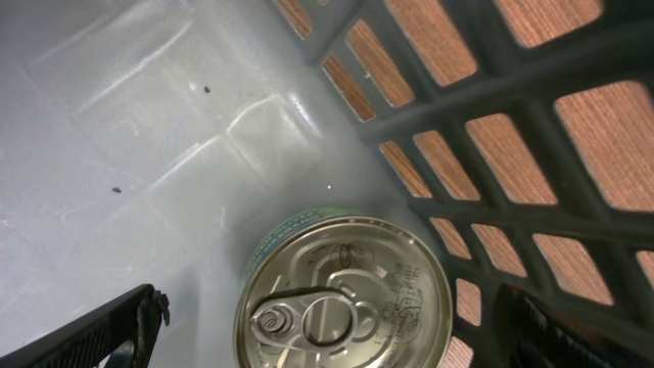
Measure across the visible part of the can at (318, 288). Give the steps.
Actual size ≈ 7.1 cm
Edge pixels: (244, 288), (449, 288)
Size in pixels = 449 − 244 = 205 px
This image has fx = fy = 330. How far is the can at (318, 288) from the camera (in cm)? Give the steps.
Depth = focal length × actual size / size in pixels = 330 × 7.1 / 205 = 11.4 cm
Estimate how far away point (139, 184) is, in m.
0.128
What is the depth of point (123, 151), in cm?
12.6
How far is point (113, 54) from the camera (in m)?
0.122
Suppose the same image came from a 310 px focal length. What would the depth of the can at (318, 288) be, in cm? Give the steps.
Depth = focal length × actual size / size in pixels = 310 × 7.1 / 205 = 10.7 cm
